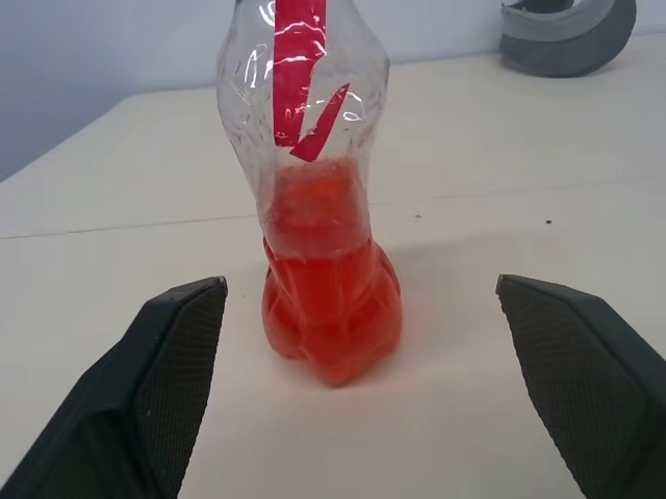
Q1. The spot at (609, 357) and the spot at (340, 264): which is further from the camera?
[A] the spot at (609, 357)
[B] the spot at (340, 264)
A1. [B] the spot at (340, 264)

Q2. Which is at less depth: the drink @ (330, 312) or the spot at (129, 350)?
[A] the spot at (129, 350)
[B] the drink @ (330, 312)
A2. [A] the spot at (129, 350)

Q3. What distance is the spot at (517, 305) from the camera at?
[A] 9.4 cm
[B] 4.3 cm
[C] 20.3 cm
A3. [A] 9.4 cm

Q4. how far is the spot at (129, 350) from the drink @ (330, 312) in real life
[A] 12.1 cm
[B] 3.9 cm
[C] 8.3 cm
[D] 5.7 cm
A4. [C] 8.3 cm

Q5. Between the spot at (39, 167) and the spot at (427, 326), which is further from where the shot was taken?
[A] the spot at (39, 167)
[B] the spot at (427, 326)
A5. [A] the spot at (39, 167)

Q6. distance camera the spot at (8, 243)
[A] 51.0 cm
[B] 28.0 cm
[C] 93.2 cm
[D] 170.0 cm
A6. [B] 28.0 cm

